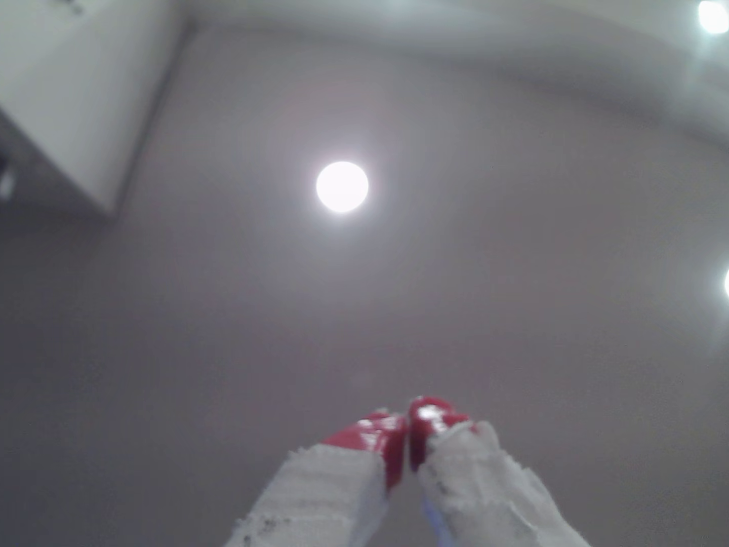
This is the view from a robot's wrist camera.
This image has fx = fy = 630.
distance camera the surface at (177, 101)
a: 0.783 metres b: 0.460 metres
=> a
Please report the distance between the lens and the surface at (663, 339).
a: 0.405 metres b: 2.533 metres c: 1.375 metres d: 0.747 metres
=> d
Compute the depth of the surface at (265, 202) in camera coordinates.
a: 0.757 metres b: 1.214 metres
=> a
please estimate depth for the surface at (170, 238)
a: 0.364 metres b: 1.515 metres c: 0.743 metres
=> c
The surface at (151, 465) — depth?
a: 0.479 metres b: 0.680 metres c: 0.338 metres d: 0.964 metres
=> b
The surface at (412, 270) — depth?
a: 0.380 metres b: 0.748 metres
=> b
